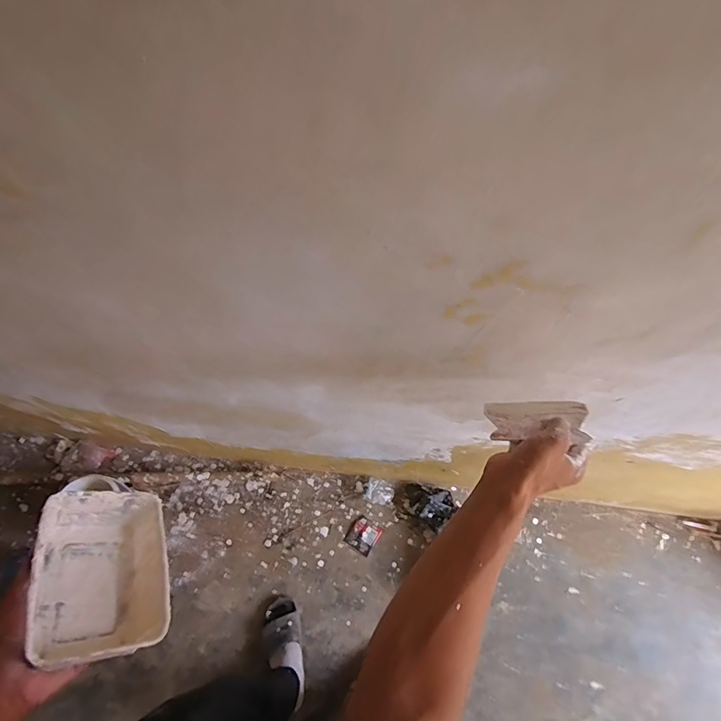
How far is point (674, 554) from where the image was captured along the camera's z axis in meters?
1.300

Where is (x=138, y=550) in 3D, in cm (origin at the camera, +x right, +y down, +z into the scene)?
(-26.9, 23.0, 50.1)

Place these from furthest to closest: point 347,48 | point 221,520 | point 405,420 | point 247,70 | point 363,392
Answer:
point 221,520
point 405,420
point 363,392
point 247,70
point 347,48

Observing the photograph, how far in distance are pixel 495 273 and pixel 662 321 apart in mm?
204

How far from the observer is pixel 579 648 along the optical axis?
116.5 centimetres

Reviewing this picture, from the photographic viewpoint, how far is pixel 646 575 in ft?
4.298

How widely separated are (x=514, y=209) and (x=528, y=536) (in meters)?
1.250

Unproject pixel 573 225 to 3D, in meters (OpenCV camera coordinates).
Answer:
(0.169, -0.107, 0.328)

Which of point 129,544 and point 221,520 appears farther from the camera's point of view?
point 221,520

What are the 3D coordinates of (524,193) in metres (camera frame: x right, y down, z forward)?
(0.122, -0.124, 0.308)

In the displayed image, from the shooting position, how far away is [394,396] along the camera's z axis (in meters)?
0.702

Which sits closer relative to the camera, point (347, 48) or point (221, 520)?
point (347, 48)

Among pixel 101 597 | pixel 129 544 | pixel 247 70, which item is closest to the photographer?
pixel 247 70

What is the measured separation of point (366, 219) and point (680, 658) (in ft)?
5.416

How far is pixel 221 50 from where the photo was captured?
0.255 m

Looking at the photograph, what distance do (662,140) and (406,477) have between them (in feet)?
3.654

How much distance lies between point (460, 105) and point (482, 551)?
37.7cm

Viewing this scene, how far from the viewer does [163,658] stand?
114.1 cm

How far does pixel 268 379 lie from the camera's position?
0.722m

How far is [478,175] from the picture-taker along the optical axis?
297mm

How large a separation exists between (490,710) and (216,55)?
1472mm

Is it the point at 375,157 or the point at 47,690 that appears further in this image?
the point at 47,690

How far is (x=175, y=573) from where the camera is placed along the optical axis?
1216 millimetres
